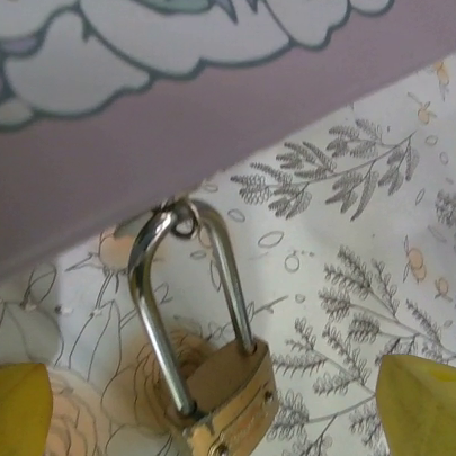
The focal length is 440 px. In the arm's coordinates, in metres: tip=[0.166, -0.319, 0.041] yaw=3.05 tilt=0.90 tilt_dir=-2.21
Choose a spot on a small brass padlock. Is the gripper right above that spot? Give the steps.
Small brass padlock: at (229, 410)
Where the gripper would land: (191, 378)
Error right in the image ≈ 0.008 m
Error up in the image ≈ -0.007 m
Image right, in the arm's axes = (cos(yaw), sin(yaw)) = (cos(3.05), sin(3.05)) = (-0.996, 0.091)
Image up, in the arm's axes = (-sin(yaw), cos(yaw)) = (-0.091, -0.996)
Move = error right × image right + error up × image up = 0.008 × (-0.996, 0.091) + (-0.007) × (-0.091, -0.996) = (-0.007, 0.008) m
Target = tip + move = (0.166, -0.319) + (-0.007, 0.008) = (0.159, -0.311) m
Distance to move = √((-0.007)² + 0.008²) = 0.011 m
Lined up (within 0.02 m)? 0.011 < 0.02, so yes
